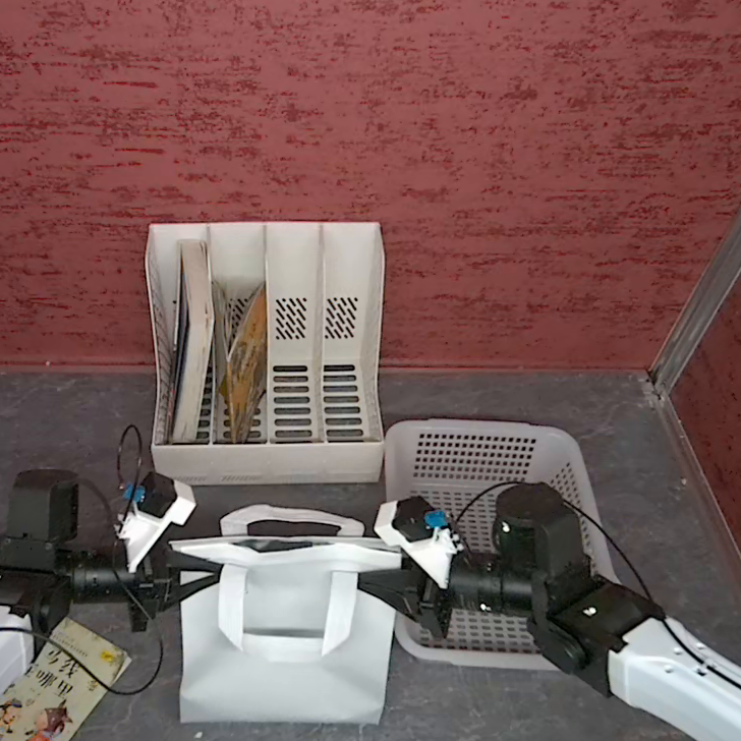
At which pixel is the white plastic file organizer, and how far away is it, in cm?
(258, 335), 104.1 cm
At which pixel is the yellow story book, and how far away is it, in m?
(241, 323), 0.967 m
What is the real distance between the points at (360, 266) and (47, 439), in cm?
54.8
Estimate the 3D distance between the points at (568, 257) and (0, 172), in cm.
81.7
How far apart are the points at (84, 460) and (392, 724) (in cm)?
58.4
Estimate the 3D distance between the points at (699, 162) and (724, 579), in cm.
56.5
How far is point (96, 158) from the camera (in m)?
0.971
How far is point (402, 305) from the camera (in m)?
1.171
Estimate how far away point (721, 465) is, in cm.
113.5
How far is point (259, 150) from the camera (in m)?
0.958
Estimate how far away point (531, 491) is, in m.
0.655
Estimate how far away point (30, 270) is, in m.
1.118
